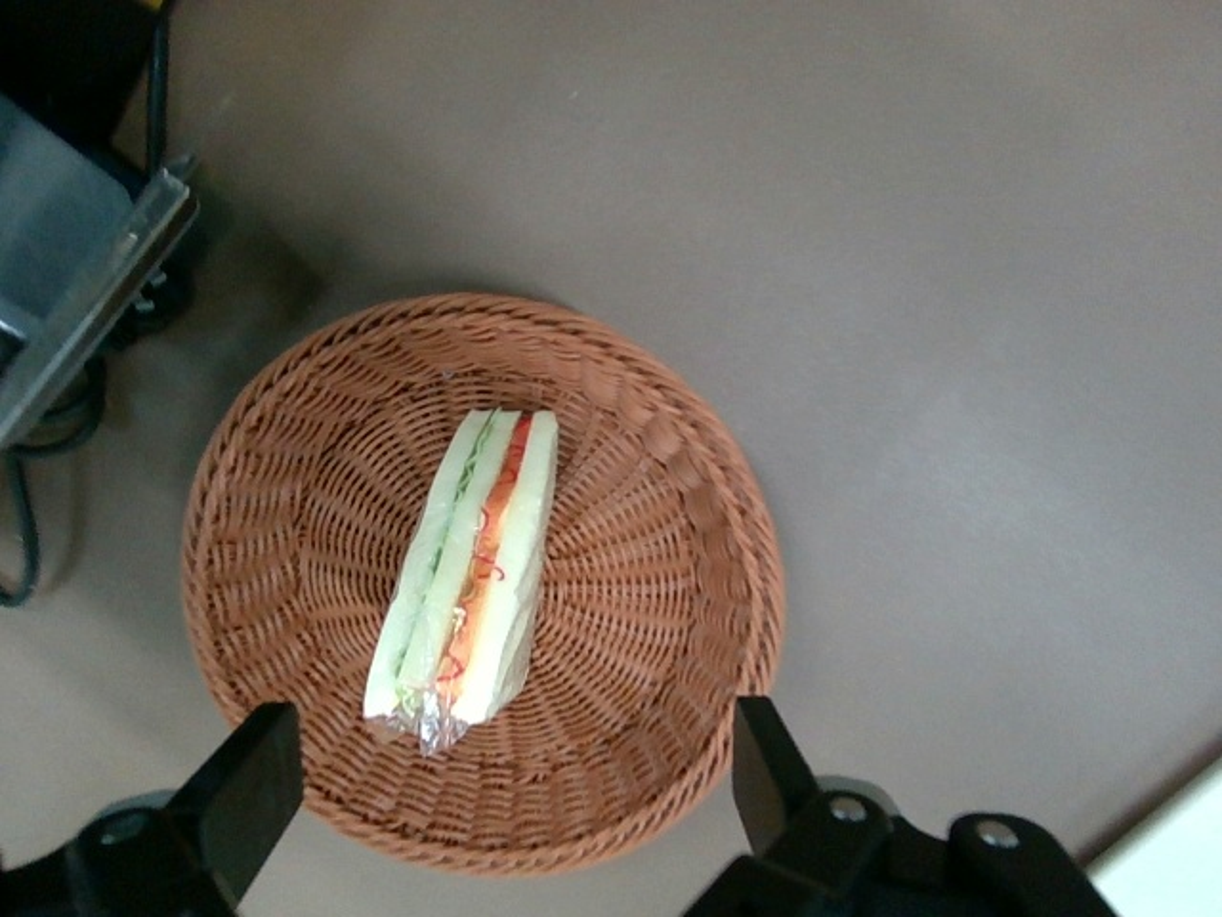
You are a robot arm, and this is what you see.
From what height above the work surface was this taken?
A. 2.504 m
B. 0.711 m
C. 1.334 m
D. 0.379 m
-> D. 0.379 m
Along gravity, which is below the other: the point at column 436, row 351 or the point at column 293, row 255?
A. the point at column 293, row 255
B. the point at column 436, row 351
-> A. the point at column 293, row 255
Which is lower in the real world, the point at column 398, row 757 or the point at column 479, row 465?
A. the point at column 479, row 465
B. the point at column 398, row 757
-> B. the point at column 398, row 757
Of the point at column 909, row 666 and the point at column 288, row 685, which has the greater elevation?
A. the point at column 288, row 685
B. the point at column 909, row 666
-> A. the point at column 288, row 685
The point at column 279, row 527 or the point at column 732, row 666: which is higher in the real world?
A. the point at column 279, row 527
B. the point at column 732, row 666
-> B. the point at column 732, row 666
